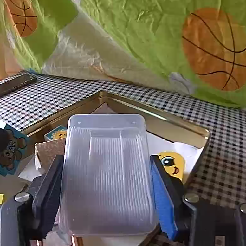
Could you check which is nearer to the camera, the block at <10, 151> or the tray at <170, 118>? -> That would be the block.
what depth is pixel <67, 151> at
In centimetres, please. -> It's 11.4 centimetres away.
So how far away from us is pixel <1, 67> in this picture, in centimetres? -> About 58.0 centimetres.
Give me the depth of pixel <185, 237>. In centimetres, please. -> Approximately 6.6 centimetres.
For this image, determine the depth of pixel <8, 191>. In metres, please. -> Pixel <8, 191> sits about 0.194 metres away.
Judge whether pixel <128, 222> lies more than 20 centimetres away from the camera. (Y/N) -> N
